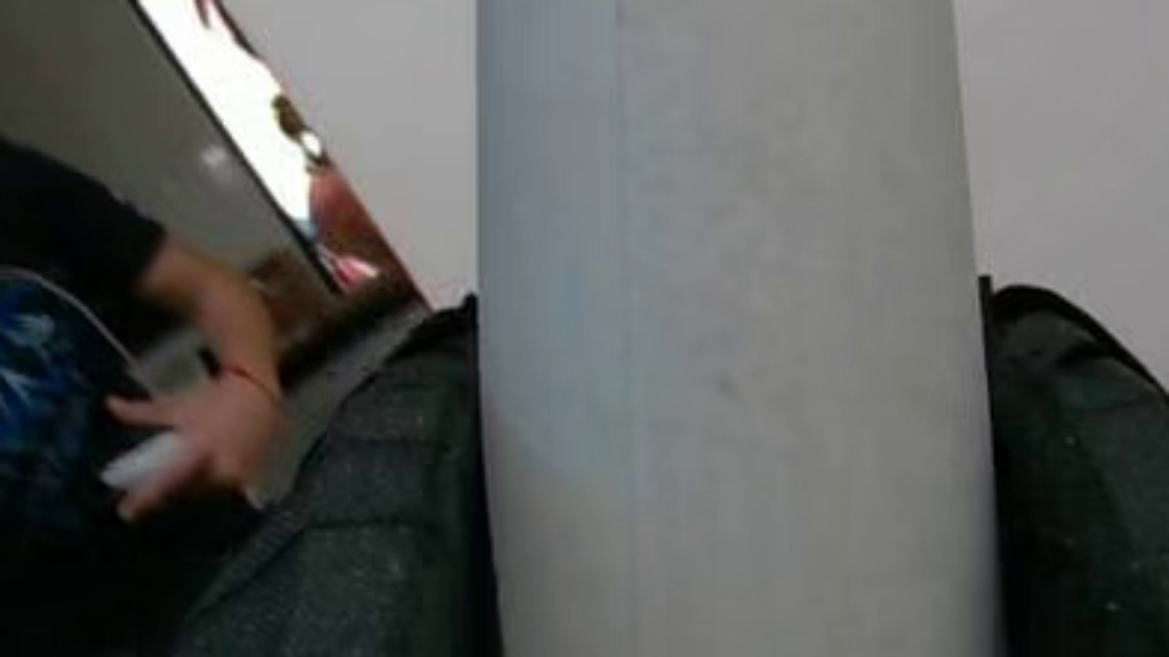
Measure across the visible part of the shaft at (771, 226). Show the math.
Physical size ~ 3.2 cm
Endpoints: (479, 244), (966, 215)
Apparent size = sqrt((966 - 479)**2 + (244 - 215)**2) = 488 px
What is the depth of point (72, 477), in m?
1.046
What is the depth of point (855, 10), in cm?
7.3
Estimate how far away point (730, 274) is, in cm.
7.0
